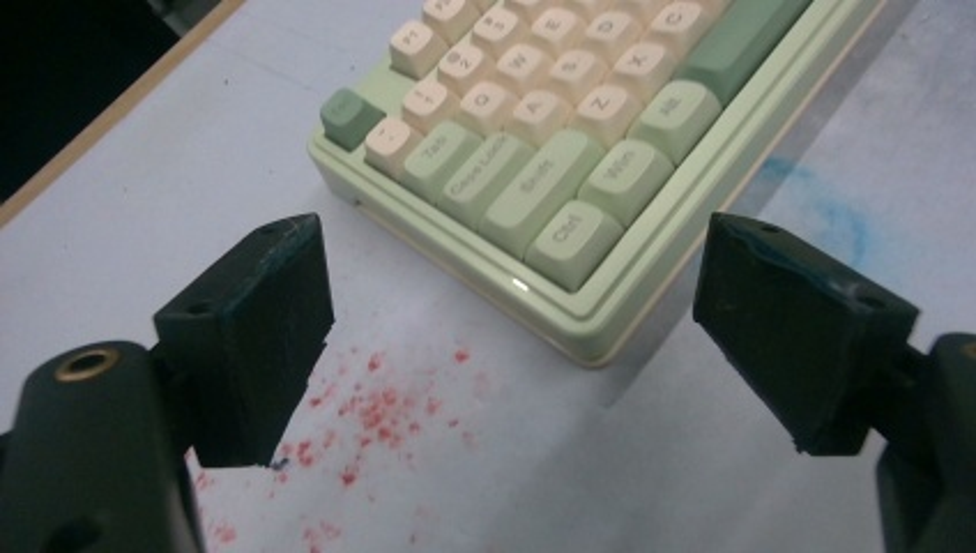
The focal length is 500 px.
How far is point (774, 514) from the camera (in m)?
0.110
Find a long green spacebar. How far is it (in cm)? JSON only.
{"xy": [733, 49], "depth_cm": 14.1}
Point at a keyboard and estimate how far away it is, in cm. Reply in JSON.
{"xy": [546, 134], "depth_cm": 15.4}
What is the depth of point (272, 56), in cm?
30.8
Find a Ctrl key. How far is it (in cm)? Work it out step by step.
Position in the image: (351, 116)
Opposite edges: (330, 139), (363, 98)
Span in pixels = √((363 − 330)² + (139 − 98)²) = 53 px
Physical span ≈ 1.9 cm
Distance = focal length × physical span ÷ span in pixels = 500 × 1.9 ÷ 53 = 17.9 cm
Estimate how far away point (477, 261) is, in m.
0.146
